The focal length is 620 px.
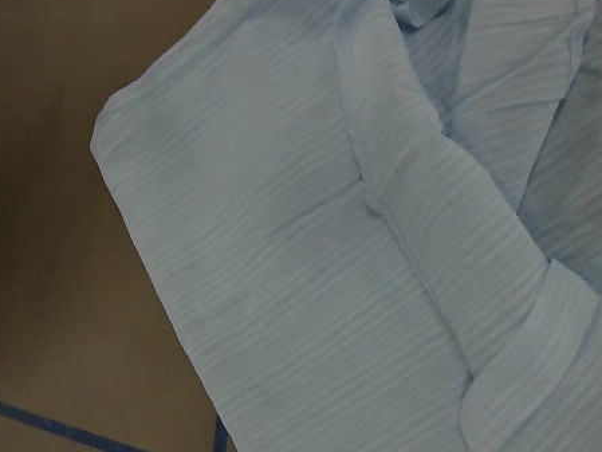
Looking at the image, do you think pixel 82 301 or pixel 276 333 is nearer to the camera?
pixel 276 333

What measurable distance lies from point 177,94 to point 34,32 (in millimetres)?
163

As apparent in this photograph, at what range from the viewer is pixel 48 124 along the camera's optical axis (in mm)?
498

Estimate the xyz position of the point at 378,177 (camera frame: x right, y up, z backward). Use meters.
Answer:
(0.046, 0.029, -0.366)

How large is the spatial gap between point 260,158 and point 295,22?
0.090m

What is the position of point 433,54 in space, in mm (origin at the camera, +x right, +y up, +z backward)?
(76, 98, -355)

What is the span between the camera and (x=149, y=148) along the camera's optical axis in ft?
1.468

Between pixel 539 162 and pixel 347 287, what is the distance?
0.128 metres

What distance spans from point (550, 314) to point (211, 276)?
0.691 feet

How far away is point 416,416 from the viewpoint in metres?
0.348

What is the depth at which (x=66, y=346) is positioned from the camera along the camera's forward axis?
0.478m

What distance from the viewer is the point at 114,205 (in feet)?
1.520

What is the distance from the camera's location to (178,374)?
0.428m

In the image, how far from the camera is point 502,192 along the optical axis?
13.06 inches

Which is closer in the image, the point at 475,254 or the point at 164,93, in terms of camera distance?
the point at 475,254

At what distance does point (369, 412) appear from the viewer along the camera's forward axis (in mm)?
360

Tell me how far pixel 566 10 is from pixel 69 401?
1.404 ft

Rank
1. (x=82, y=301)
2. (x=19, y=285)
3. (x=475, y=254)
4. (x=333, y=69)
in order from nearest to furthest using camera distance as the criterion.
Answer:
(x=475, y=254)
(x=333, y=69)
(x=82, y=301)
(x=19, y=285)

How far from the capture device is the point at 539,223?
323 millimetres

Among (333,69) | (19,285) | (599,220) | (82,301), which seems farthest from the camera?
(19,285)

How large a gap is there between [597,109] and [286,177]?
0.182 meters

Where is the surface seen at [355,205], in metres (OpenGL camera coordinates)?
(0.033, 0.012, -0.371)
